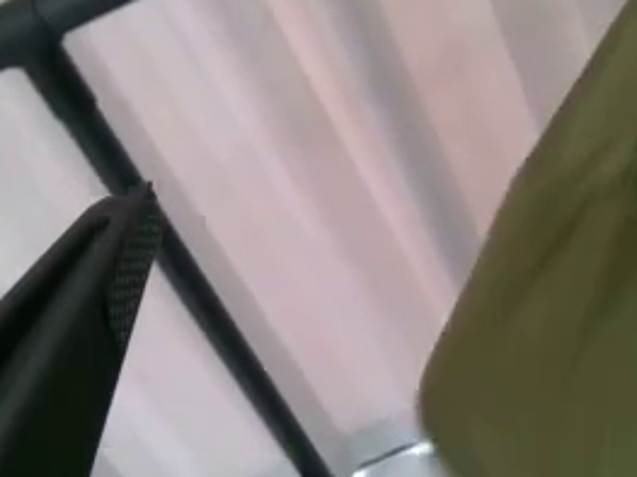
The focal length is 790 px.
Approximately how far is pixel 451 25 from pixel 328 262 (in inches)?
17.40

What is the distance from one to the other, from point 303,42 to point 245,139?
0.569 feet

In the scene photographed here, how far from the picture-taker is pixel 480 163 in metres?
1.27

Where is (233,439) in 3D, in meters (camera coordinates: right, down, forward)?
(-0.154, 0.377, 1.503)

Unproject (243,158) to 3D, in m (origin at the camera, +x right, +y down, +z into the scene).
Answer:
(-0.111, -0.122, 1.217)

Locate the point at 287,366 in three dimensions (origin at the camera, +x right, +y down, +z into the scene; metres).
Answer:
(-0.052, 0.229, 1.420)

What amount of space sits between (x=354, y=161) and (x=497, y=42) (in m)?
0.28

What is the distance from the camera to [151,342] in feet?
4.43

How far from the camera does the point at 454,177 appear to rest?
1.28 m

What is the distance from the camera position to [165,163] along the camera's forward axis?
1.21 m

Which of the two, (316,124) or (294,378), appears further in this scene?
(294,378)

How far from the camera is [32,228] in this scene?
1.20 metres

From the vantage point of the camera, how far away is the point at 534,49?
116.6 centimetres

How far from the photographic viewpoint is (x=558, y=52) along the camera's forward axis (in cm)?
117.3

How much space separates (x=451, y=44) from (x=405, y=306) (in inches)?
18.81

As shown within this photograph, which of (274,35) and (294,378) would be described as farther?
(294,378)

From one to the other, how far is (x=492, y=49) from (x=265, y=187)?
409mm

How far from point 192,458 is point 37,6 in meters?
1.25

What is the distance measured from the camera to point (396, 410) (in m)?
1.52

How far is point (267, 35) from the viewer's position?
1118mm
